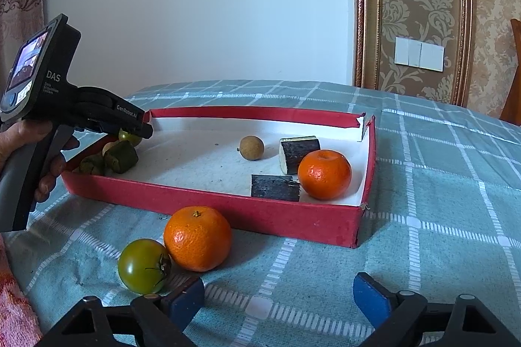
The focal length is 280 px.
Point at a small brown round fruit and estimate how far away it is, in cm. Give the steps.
Position in the image: (251, 148)
Opposite edges: (239, 144), (263, 152)
Size in the image = sqrt((263 - 239)^2 + (152 - 144)^2) = 25 px
Actual size ≈ 2.6 cm
Depth = focal length * actual size / size in the image = 280 * 2.6 / 25 = 29.1 cm
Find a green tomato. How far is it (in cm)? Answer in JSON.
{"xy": [144, 262], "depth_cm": 14.6}
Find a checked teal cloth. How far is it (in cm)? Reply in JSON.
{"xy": [464, 213], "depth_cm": 21.2}
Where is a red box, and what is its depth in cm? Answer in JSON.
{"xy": [187, 134], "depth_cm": 35.2}
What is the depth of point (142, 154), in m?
0.31
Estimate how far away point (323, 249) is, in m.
0.19
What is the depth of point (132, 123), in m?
0.23
